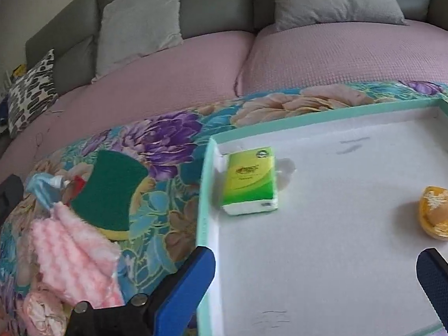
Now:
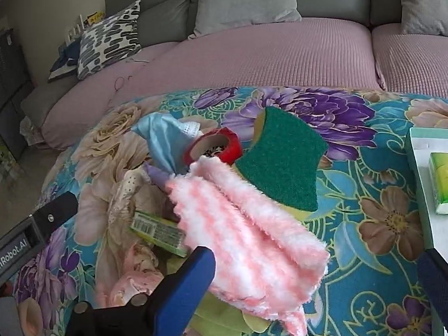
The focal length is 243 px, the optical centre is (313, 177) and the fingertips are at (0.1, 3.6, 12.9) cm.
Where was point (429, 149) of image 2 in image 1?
[241, 150]
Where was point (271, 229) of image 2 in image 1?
[86, 248]
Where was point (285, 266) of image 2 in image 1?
[98, 275]
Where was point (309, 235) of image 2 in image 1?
[109, 249]
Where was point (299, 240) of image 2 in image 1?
[99, 253]
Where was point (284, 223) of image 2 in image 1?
[92, 242]
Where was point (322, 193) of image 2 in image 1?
[144, 213]
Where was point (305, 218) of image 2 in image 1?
[127, 237]
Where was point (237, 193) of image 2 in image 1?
[69, 226]
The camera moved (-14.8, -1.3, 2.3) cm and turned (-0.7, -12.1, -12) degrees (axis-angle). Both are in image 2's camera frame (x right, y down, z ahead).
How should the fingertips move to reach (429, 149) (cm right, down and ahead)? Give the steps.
Same point in image 1: (241, 150)
Lens distortion: too large to triangulate
Depth ≈ 25.2 cm
Right of the camera ≈ 13.1 cm
Down from the camera ≈ -3.2 cm
From the fingertips = (right, down, depth) - fingertips = (13.1, -3.2, 25.2) - (0.1, 3.6, 12.9) = (13.0, -6.8, 12.3) cm
Between the fingers? no
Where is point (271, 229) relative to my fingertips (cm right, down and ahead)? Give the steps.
Same point in image 1: (86, 248)
Lens distortion: too large to triangulate
Depth ≈ 15.1 cm
Right of the camera = (x - centre x) · depth / focal length = (271 - 313) · 15.1 / 243 = -2.6 cm
Down from the camera = (y - centre y) · depth / focal length = (229 - 177) · 15.1 / 243 = 3.2 cm
From the fingertips = (right, down, depth) - fingertips = (-2.6, 3.2, 15.1) - (0.1, 3.6, 12.9) = (-2.7, -0.4, 2.2) cm
Between the fingers? no
